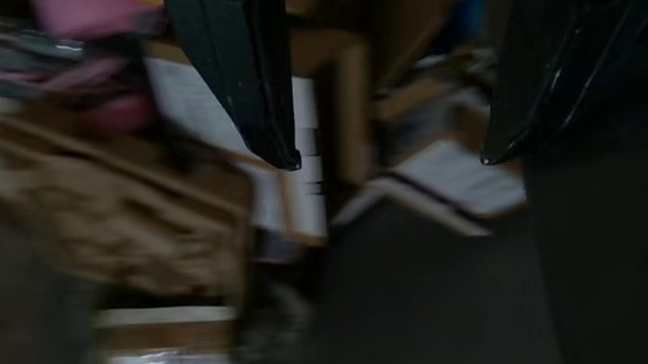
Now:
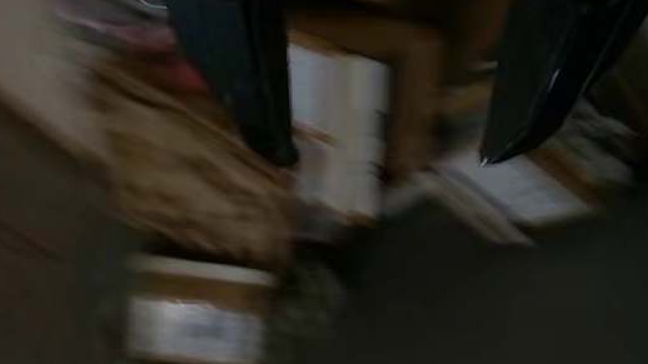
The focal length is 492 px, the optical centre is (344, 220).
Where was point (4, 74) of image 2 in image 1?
out of view
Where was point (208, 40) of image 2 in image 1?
on the gripper
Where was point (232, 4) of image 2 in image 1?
on the gripper
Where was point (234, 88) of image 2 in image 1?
on the gripper
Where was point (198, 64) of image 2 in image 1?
on the gripper
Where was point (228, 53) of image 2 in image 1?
on the gripper
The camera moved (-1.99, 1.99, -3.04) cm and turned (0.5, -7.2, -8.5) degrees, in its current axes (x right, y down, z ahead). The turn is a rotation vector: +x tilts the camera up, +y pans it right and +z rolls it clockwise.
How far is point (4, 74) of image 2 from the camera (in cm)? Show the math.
In image 1: out of view, so can't triangulate
Depth by eye ≈ 81.7 cm
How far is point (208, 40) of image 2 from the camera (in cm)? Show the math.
In image 1: it moves with the camera, so can't triangulate
Depth by eye ≈ 7.4 cm
